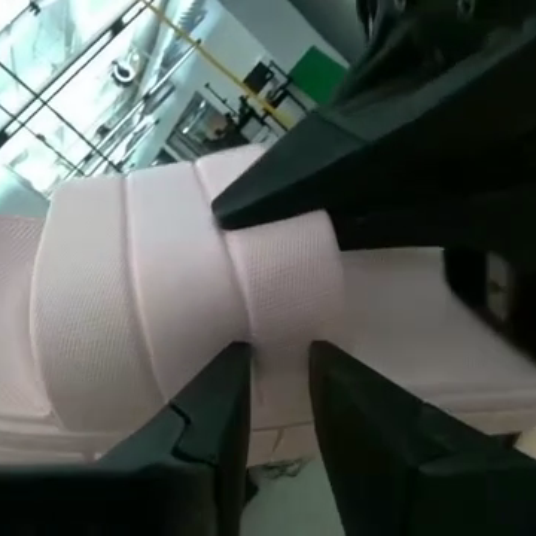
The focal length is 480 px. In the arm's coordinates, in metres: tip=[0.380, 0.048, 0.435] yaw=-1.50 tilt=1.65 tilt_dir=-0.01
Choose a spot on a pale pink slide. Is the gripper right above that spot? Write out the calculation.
Pale pink slide: at (40, 325)
Spot straight below the gripper: (273, 357)
Gap right in the picture ≈ -0.028 m
Gap up in the picture ≈ -0.007 m, ignoring height (the point only appears above the landing spot because of the viewpoint)
Picture right, in the arm's axes = (cos(yaw), sin(yaw)) = (cos(-1.50), sin(-1.50)) = (0.071, -0.997)
Picture up, in the arm's axes = (-sin(yaw), cos(yaw)) = (0.997, 0.071)
Move = gap right × picture right + gap up × picture up = -0.028 × (0.071, -0.997) + (-0.007) × (0.997, 0.071) = (-0.009, 0.027) m
New position = tip + move = (0.380, 0.048) + (-0.009, 0.027) = (0.371, 0.075) m
Length of the move = √((-0.009)² + 0.027²) = 0.028 m
Lined up (within 0.02 m)? 0.028 ≥ 0.02, so no
